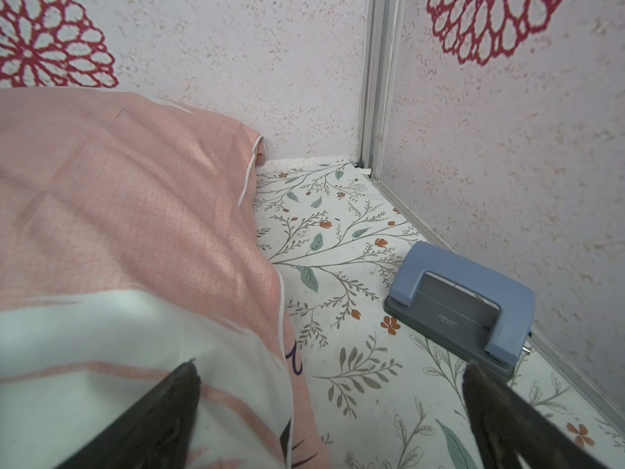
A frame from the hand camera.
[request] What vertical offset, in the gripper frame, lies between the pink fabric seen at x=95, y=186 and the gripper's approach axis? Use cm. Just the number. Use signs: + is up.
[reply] +3.7
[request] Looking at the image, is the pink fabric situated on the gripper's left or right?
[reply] left
